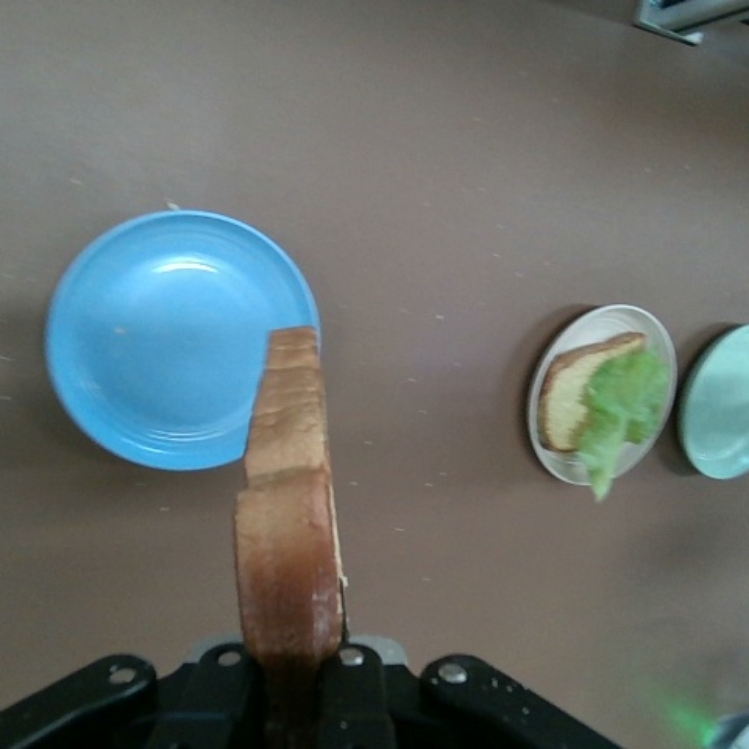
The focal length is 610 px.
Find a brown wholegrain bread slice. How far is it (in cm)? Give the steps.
Location: (564, 414)
Edge pixels: (541, 438), (608, 339)
Size in the image = sqrt((608 - 541)^2 + (438 - 339)^2) = 120 px
Actual size: about 12.7 cm
Depth = focal length * actual size / size in the image = 610 * 12.7 / 120 = 64.6 cm
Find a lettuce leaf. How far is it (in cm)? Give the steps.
Location: (626, 390)
Edge pixels: (600, 500), (635, 353)
Size in the image = sqrt((635 - 600)^2 + (500 - 353)^2) = 151 px
Actual size: about 16.0 cm
Depth = focal length * actual size / size in the image = 610 * 16.0 / 151 = 64.6 cm
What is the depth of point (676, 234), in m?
0.651
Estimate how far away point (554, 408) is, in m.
0.612
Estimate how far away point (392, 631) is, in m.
0.633
